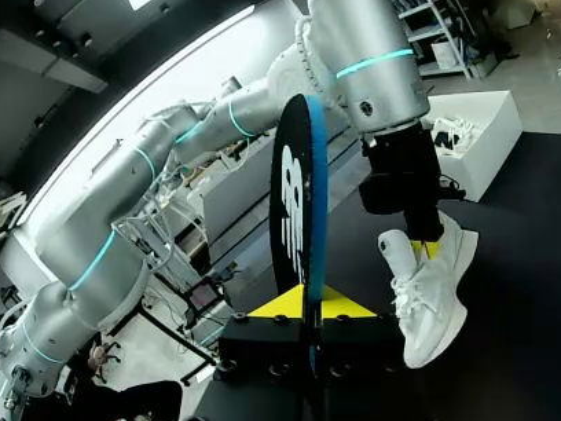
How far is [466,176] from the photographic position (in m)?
0.547

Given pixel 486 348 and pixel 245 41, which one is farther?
pixel 245 41

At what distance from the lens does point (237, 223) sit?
5.033 ft

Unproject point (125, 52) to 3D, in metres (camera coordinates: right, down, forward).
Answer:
(-2.662, -2.484, 3.772)

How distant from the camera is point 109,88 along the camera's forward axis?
3.900 metres

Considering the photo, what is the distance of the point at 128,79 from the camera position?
12.945 ft

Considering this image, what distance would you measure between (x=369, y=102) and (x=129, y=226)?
6.743ft

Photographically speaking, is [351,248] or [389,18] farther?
[351,248]

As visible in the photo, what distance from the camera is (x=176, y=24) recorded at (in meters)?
3.832

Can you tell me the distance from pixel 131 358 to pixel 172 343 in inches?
36.36

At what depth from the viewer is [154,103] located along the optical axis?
419.7 centimetres

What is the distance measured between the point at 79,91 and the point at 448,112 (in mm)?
5249

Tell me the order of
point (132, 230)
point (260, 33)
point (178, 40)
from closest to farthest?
point (132, 230)
point (178, 40)
point (260, 33)

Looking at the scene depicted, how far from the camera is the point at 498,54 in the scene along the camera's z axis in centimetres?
246.1

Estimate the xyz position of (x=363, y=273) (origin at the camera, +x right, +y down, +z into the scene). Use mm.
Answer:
(204, 159, 689)

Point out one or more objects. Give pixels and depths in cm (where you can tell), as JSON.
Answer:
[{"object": "shoe", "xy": [429, 284], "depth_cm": 35.5}, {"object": "insole", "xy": [296, 205]}]

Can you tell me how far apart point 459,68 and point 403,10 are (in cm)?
105.2

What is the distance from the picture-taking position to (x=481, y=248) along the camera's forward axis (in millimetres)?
489
